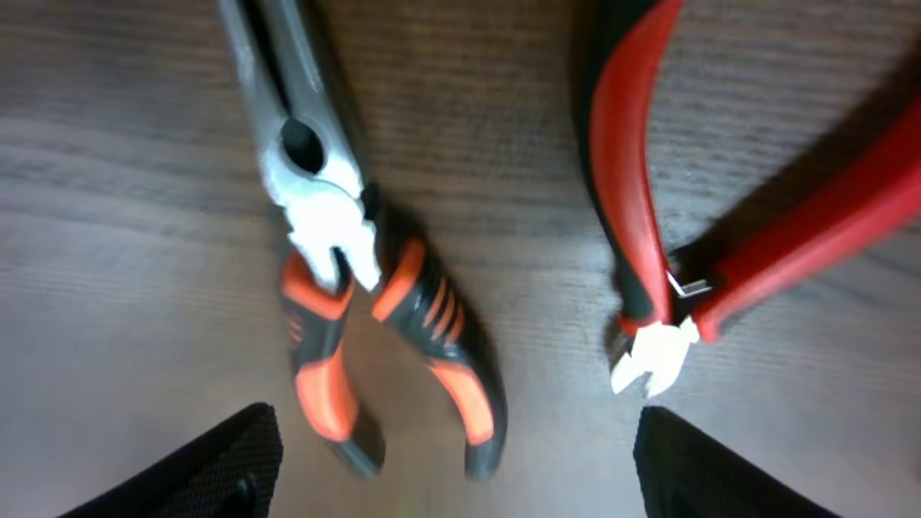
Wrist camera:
If I'm looking through this camera, how far away is the pliers at (868, 202) (cm)? Reply in plain English. Answer: It's about 8.6 cm away.
gripper axis vs the pliers at (868, 202): inside 4 cm? (Y/N) Answer: N
